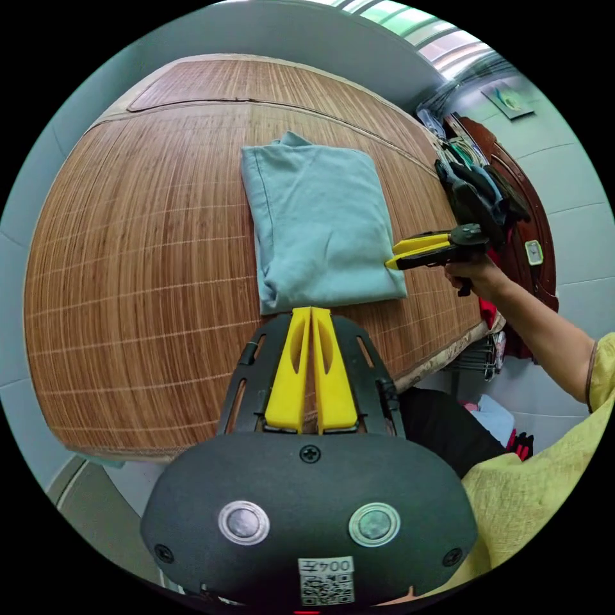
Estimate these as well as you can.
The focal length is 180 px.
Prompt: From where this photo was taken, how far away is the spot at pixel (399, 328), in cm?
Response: 37.1

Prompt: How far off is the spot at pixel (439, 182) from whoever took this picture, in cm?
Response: 62.7

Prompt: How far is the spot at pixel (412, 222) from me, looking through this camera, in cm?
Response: 45.0

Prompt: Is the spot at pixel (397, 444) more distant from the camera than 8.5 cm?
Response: No.

